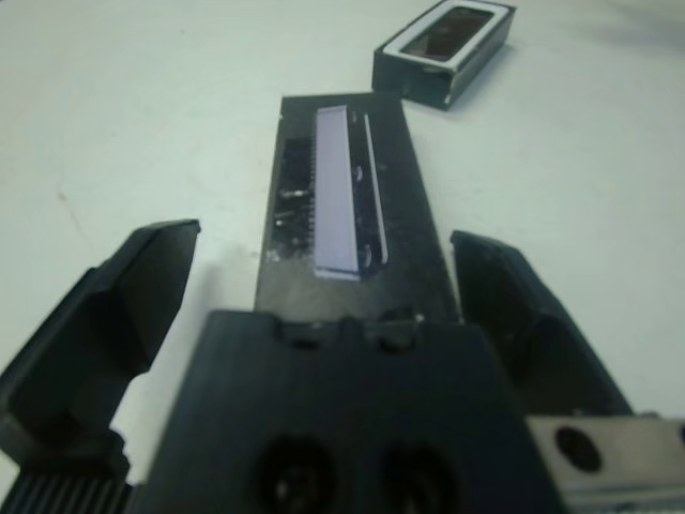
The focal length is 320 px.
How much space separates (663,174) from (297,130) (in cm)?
16.6

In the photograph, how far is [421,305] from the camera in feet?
0.265

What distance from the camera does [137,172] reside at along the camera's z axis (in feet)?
0.522

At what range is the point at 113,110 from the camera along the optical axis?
0.639ft

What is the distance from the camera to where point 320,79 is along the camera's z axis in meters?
0.204

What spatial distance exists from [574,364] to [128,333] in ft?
0.321

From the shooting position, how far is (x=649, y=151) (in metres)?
0.147

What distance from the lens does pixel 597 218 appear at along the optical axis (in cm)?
12.6

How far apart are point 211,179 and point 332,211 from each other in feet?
0.258

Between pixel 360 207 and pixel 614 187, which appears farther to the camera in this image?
pixel 614 187

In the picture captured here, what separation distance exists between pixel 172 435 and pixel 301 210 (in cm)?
7.7

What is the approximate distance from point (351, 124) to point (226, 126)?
8.3 centimetres

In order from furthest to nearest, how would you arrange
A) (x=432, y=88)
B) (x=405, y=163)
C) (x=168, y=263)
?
(x=432, y=88)
(x=405, y=163)
(x=168, y=263)

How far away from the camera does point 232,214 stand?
0.139 meters

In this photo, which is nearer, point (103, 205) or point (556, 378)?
point (556, 378)

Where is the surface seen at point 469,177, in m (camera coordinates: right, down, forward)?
(0.067, -0.037, 0.145)

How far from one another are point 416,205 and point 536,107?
12.9cm

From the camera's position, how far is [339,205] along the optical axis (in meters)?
0.106

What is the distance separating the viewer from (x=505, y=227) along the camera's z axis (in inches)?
5.00

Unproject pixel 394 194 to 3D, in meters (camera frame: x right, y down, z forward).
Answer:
(0.024, -0.022, 0.108)

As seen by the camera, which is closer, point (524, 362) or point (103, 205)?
point (524, 362)

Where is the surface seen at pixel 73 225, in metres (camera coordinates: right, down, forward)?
(-0.112, -0.015, 0.141)

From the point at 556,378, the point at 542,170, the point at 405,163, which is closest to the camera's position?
the point at 556,378
